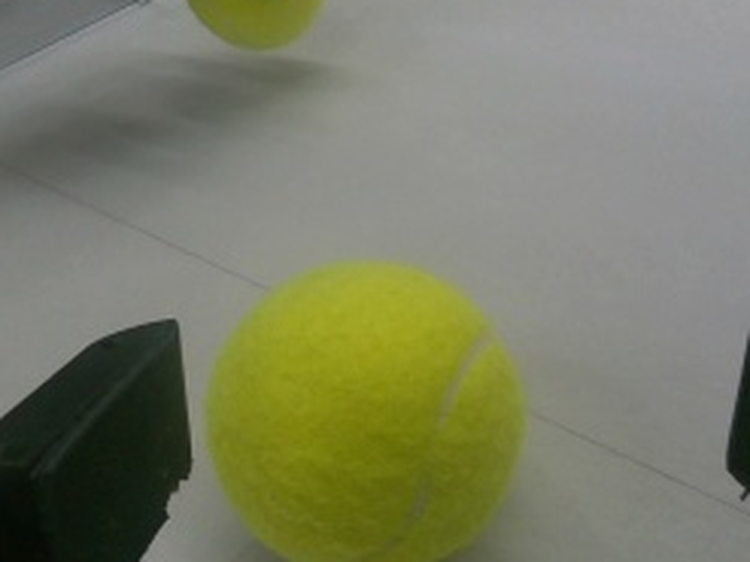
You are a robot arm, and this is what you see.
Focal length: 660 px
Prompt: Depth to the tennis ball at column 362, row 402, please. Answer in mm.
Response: around 120 mm

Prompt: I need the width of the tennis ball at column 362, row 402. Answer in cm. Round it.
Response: around 6 cm

